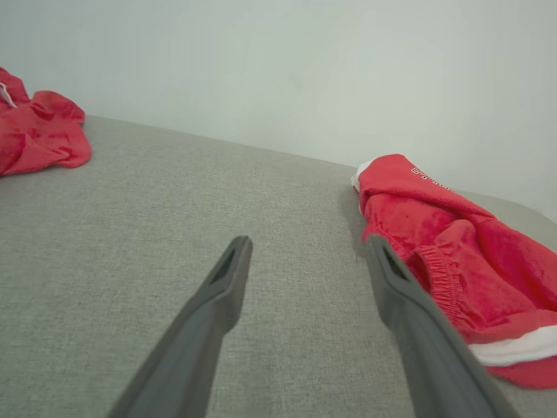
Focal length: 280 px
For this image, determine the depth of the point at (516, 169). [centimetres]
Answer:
74.2 centimetres.
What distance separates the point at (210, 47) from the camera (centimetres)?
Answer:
53.6 centimetres from the camera.
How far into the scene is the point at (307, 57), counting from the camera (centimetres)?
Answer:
I'd say 55.7 centimetres.
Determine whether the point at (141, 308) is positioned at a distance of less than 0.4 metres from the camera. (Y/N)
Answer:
Y
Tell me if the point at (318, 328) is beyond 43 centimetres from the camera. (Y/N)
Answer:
N
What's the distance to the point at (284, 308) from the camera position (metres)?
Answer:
Around 0.197 metres.
